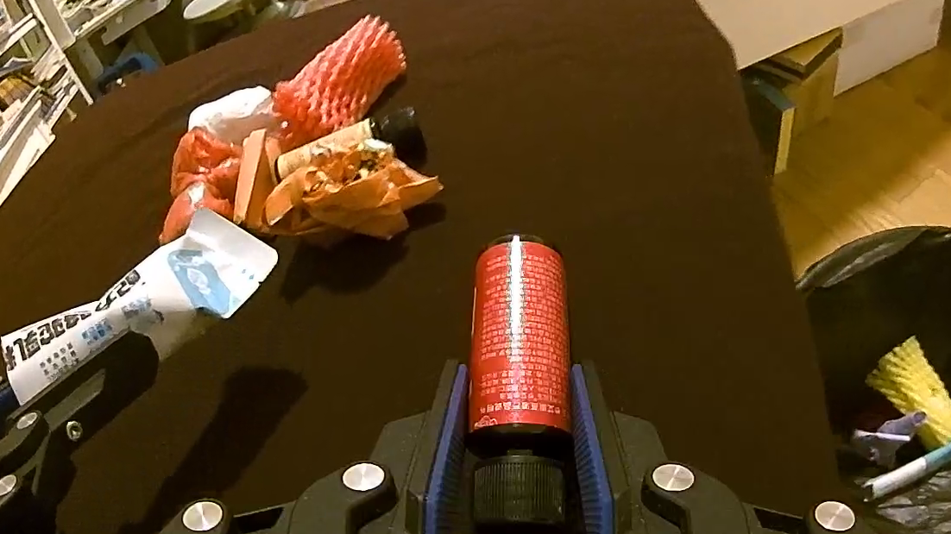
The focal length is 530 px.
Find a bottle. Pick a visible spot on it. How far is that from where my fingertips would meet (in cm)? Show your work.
Where the fingertips would meet: pixel (526, 393), depth ≈ 12.9 cm
Bottle: pixel (521, 392), depth ≈ 10.6 cm
Ahead = object depth - fingertip depth = 10.6 - 12.9 = -2.3 cm
Right of the fingertips ≈ -0.1 cm
Down from the fingertips ≈ -0.7 cm
Total distance = √(ahead² + right² + down²) = √((-2.3)² + (-0.1)² + (-0.7)²) = 2.4 cm
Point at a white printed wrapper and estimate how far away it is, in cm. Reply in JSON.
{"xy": [200, 275], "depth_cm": 14.4}
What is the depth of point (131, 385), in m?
0.113
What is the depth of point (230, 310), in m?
0.143
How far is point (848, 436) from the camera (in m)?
0.314
